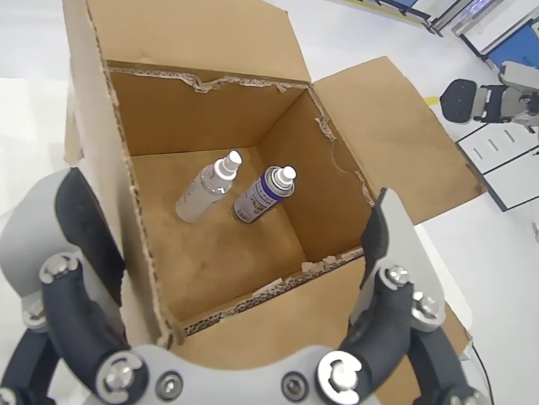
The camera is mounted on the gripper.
How wide do my fingers need to spread to hold the dark spray can at pixel x=262, y=194?

Approximately 1.5 inches.

the depth at the white spray bottle at pixel x=208, y=186?

Approximately 12.7 inches.

How far apart, point to point, are the white spray bottle at pixel x=208, y=186 and the dark spray can at pixel x=262, y=194?

Approximately 3.3 inches.

